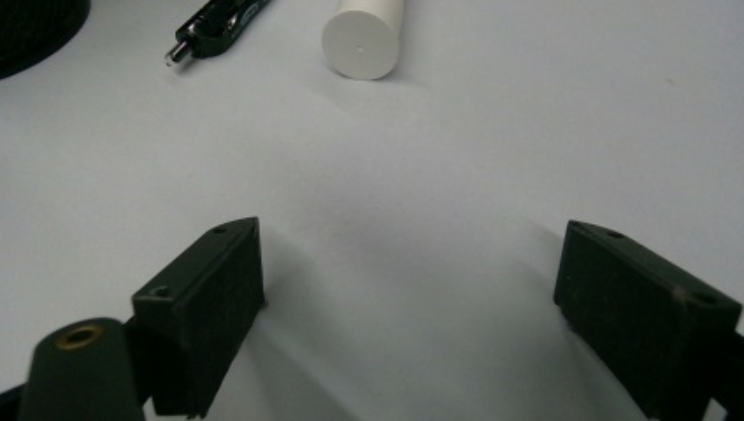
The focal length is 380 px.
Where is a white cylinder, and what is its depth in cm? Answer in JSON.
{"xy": [362, 30], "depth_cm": 12.3}
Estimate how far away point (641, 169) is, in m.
0.120
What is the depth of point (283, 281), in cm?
9.3
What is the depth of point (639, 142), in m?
0.125
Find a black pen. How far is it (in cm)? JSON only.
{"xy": [207, 34], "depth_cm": 14.1}
